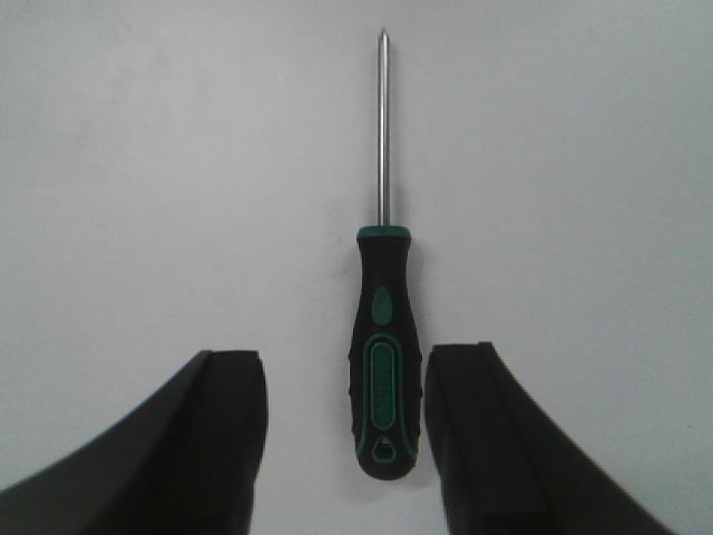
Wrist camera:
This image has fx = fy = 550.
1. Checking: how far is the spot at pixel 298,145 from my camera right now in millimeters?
289
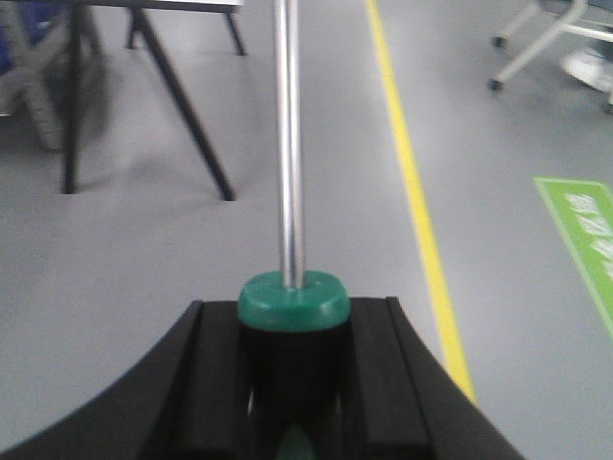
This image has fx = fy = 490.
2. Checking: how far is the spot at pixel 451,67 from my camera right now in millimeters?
2368
